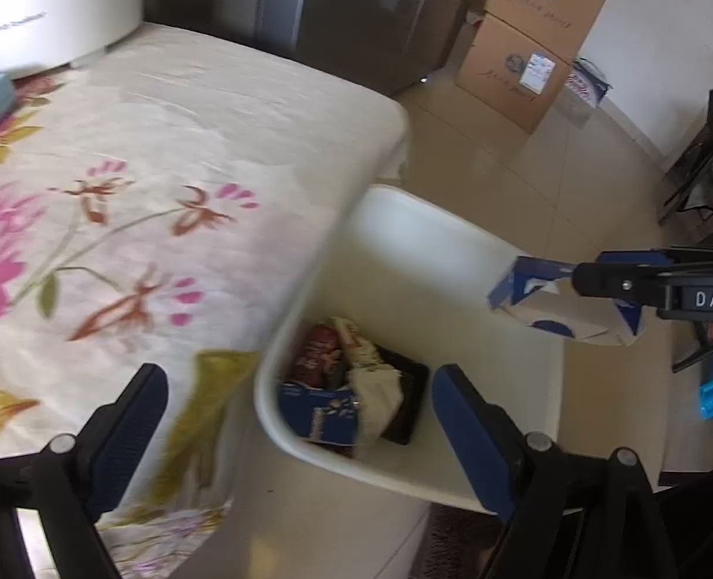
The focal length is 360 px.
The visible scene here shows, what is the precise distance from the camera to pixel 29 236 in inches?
5.27

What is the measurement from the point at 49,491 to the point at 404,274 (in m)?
0.35

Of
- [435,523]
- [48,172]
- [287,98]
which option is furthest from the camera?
[435,523]

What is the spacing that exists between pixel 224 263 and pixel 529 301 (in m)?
0.16

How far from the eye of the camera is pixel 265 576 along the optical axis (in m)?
0.32

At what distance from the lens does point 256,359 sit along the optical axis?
165 millimetres

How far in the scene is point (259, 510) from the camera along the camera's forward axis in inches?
14.20

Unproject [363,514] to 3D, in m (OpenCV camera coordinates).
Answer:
(0.020, 0.288, 0.395)

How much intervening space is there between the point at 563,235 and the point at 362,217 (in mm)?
716

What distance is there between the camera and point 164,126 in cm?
20.0

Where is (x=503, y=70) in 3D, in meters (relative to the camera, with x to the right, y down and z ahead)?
(0.504, -0.684, 0.929)

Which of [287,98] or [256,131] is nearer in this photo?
[256,131]

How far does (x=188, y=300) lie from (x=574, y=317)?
0.652ft

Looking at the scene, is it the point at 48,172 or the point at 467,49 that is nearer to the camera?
the point at 48,172

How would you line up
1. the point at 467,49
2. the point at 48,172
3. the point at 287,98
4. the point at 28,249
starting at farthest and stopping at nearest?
the point at 467,49 → the point at 287,98 → the point at 48,172 → the point at 28,249

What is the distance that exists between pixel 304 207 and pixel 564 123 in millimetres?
1571

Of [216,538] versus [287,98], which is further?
[216,538]

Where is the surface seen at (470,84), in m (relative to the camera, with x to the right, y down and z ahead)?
(0.406, -0.667, 1.017)

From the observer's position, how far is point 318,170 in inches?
8.34

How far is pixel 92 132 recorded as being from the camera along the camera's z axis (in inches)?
7.19

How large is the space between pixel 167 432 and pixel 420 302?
0.32m

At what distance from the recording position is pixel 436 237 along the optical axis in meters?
0.32

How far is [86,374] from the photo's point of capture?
11.6 cm
